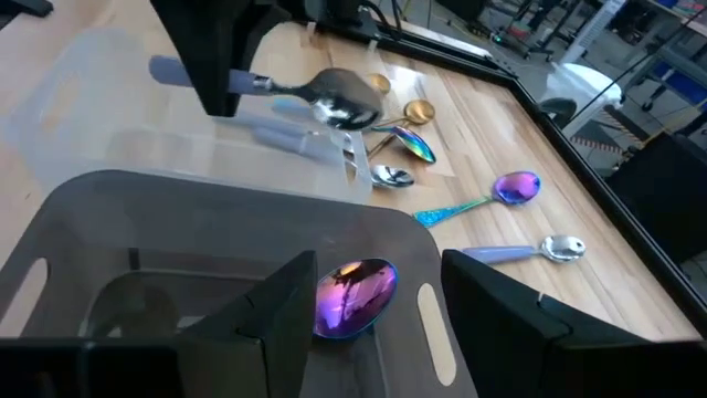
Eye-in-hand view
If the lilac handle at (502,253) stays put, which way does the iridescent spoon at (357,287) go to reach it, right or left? Right
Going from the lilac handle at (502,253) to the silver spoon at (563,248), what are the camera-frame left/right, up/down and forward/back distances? Right 8.0 centimetres, up 0.1 centimetres, forward 3.0 centimetres
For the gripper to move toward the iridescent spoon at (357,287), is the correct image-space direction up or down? Down
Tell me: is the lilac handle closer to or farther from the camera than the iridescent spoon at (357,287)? Farther
